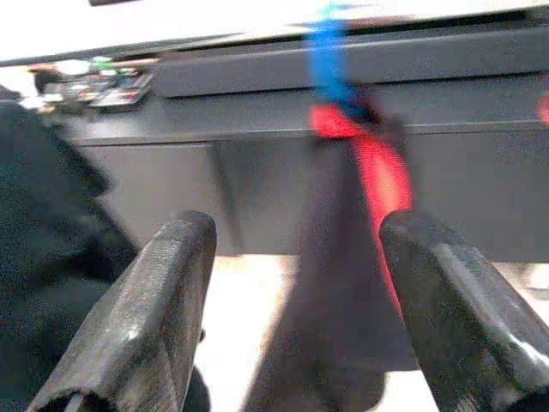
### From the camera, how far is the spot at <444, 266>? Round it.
Somewhere near 7cm.

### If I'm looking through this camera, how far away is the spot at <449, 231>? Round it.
Roughly 8cm from the viewpoint.

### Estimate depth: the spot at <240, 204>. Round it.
The depth is 75cm.

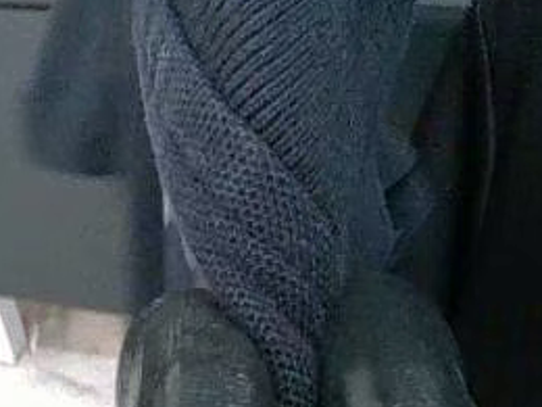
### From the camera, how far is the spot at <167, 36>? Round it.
Somewhere near 9cm.

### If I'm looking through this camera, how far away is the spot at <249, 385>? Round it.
Roughly 7cm from the viewpoint.

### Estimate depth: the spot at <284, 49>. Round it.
The depth is 8cm.

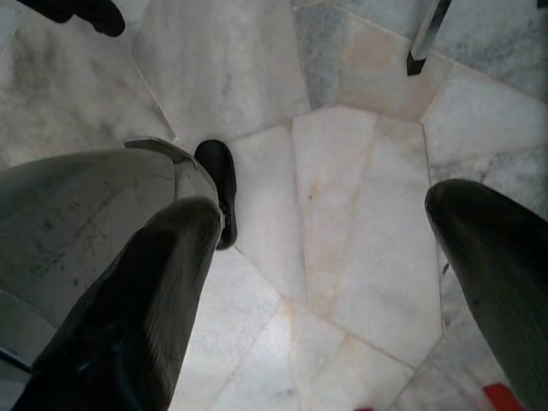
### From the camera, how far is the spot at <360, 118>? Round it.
Somewhere near 61cm.

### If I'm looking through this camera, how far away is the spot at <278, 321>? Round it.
Roughly 66cm from the viewpoint.

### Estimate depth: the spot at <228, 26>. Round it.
The depth is 58cm.

